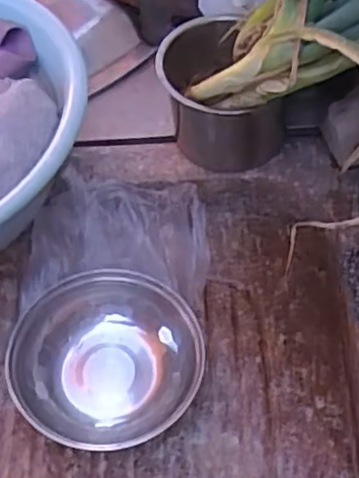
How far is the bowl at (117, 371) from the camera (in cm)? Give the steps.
Edge pixels: (4, 364), (206, 364)
Physical size ≈ 15.6 cm
Size in pixels = 206 - 4 = 202 px
Focal length ≈ 660 px
Distance from the camera = focal length × physical size / size in pixels = 660 × 15.6 / 202 = 51.0 cm
